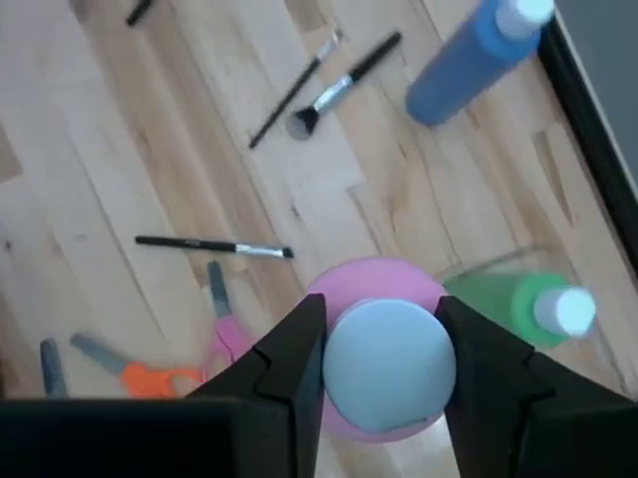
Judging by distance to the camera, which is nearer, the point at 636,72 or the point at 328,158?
the point at 328,158

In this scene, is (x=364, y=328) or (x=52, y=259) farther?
(x=52, y=259)

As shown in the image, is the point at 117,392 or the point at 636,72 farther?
the point at 636,72

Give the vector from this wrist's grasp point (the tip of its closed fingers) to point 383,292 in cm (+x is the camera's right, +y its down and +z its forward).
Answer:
(0.1, -0.6, 0.0)

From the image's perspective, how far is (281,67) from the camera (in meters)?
0.398

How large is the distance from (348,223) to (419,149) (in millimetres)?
101

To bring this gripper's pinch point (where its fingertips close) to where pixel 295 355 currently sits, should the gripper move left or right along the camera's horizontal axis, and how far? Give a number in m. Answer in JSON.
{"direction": "left", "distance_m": 0.019}

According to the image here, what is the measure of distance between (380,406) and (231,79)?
36.5 centimetres

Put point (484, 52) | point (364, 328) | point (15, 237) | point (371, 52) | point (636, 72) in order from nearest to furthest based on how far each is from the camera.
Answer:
point (364, 328) < point (484, 52) < point (15, 237) < point (371, 52) < point (636, 72)

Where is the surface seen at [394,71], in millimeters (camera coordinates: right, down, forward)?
(73, -162, 414)

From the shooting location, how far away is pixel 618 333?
42.8 centimetres

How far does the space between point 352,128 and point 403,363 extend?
1.130 ft

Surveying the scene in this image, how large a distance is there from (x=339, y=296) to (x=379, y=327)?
2.3 centimetres

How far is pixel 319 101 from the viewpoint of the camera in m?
0.392

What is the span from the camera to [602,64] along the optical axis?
1.418 m

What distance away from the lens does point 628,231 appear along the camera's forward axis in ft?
1.406

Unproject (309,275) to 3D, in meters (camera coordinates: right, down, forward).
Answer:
(-0.008, 0.033, 0.389)

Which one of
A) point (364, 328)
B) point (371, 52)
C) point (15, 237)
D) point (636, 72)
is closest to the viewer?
point (364, 328)

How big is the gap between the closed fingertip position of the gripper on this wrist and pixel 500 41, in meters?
0.249

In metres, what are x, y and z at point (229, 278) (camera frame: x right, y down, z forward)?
(-0.077, 0.034, 0.379)

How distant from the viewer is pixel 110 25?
38.0cm

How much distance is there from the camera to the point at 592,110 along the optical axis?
425mm

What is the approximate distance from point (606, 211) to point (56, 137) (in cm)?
52.6

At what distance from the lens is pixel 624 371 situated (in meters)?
0.425

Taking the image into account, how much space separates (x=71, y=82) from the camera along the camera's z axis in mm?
372

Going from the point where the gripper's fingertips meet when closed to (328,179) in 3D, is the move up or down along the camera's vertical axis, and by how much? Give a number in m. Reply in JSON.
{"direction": "up", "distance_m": 0.073}

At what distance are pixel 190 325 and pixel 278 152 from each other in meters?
0.170
